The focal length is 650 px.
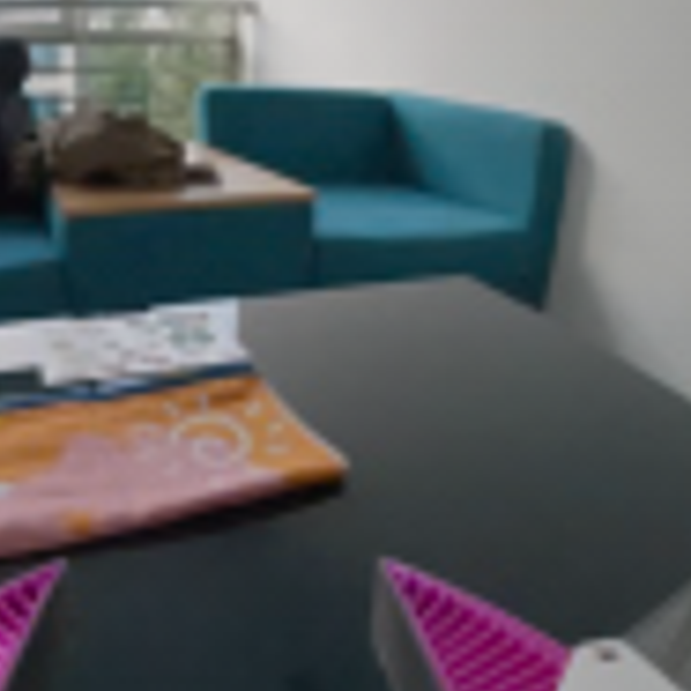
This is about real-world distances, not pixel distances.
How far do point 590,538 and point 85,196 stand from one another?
3.118ft

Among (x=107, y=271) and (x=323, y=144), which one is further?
(x=323, y=144)

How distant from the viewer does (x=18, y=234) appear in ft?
3.66

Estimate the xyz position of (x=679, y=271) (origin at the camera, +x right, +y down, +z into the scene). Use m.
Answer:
(0.702, -0.140, 1.206)

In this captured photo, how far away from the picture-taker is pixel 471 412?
2.035 ft

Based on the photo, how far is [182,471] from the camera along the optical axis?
46.5 centimetres

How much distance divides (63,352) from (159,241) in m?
0.45

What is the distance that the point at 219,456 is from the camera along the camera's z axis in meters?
0.49

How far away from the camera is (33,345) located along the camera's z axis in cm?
64.0

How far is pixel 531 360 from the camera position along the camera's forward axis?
0.74 m

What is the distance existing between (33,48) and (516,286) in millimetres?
2411

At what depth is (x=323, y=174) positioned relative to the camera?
1847mm

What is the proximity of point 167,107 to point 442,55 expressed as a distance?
1694 mm

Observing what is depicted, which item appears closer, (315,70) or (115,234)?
(115,234)

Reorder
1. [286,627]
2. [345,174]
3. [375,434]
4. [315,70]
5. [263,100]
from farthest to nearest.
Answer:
[315,70]
[345,174]
[263,100]
[375,434]
[286,627]

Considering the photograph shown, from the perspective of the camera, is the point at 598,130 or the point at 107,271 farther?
the point at 598,130

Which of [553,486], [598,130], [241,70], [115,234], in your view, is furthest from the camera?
[241,70]

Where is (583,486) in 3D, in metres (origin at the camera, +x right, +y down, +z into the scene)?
(0.207, 0.119, 0.521)

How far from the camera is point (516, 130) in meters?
1.46

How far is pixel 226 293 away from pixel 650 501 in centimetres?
83.5

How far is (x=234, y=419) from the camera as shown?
53.9cm

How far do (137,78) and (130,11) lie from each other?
1.104 ft

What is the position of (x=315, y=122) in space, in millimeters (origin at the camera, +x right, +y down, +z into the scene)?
(-69, -636, 1792)
